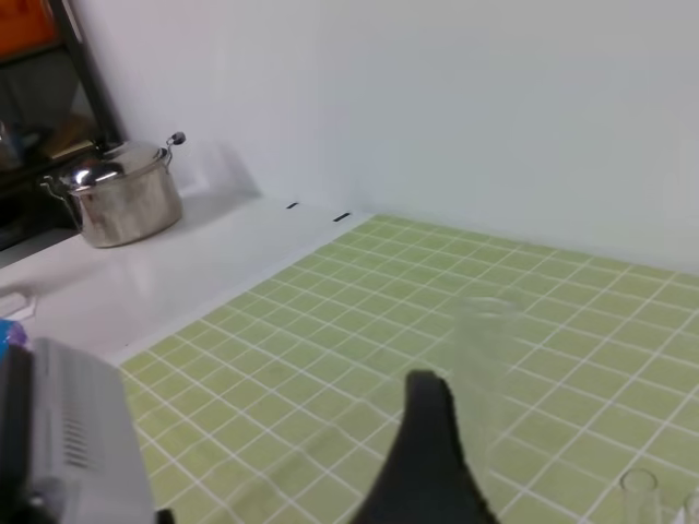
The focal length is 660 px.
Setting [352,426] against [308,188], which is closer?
[352,426]

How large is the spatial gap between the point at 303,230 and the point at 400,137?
250mm

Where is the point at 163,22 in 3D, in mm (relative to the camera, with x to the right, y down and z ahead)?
(-353, -522, 1353)

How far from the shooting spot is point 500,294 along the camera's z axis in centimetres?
75.7

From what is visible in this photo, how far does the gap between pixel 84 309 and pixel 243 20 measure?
549 mm

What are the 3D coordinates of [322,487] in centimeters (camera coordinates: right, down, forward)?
(-1.2, 17.0, 54.6)

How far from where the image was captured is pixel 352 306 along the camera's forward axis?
0.813 metres

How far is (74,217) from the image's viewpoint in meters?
1.304

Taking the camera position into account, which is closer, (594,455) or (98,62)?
(594,455)

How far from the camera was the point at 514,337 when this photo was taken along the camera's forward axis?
672 millimetres

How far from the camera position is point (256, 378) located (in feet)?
2.357

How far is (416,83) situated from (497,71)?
14.0 cm

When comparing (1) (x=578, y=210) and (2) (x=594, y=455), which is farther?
(1) (x=578, y=210)

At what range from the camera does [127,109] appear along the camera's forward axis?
169.0cm

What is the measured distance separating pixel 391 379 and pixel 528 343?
0.140 m

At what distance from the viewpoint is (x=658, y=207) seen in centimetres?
70.2

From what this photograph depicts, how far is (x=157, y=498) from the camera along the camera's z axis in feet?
1.903

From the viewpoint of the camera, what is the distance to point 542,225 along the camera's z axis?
0.833 m

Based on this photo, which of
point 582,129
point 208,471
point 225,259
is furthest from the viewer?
point 225,259

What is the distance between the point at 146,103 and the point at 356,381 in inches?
45.48

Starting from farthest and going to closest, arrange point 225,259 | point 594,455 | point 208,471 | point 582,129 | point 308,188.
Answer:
point 308,188 → point 225,259 → point 582,129 → point 208,471 → point 594,455

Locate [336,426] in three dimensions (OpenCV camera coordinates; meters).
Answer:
(-0.001, 0.135, 0.612)

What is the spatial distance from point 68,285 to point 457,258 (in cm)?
67.2
